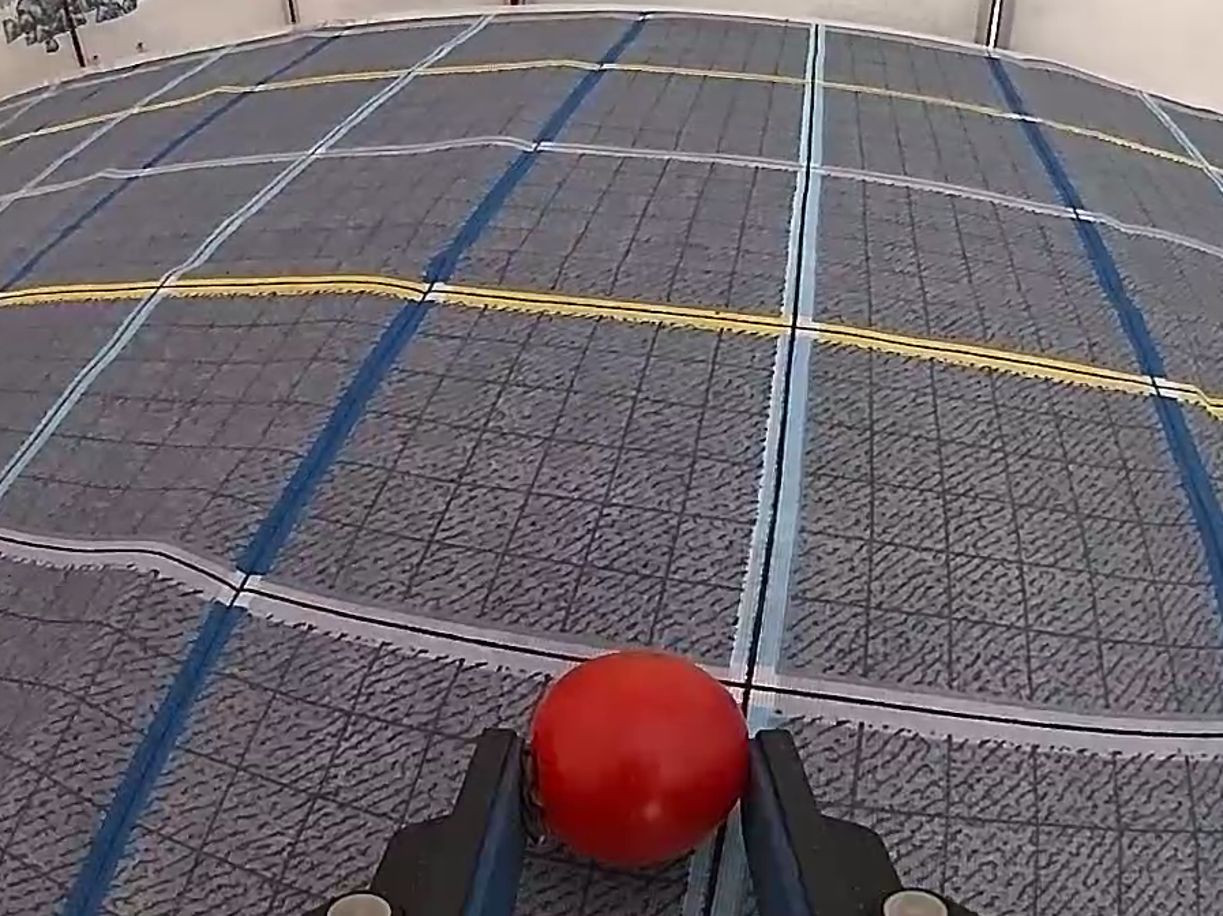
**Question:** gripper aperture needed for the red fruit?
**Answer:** About 29 mm.

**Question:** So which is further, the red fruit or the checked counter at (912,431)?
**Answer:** The checked counter.

